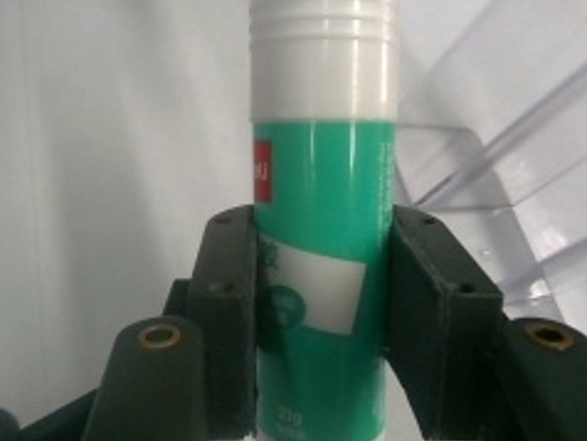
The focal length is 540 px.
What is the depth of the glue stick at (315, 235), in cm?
9.1
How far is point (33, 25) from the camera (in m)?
0.185
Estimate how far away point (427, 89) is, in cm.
25.7
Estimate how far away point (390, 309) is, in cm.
9.3
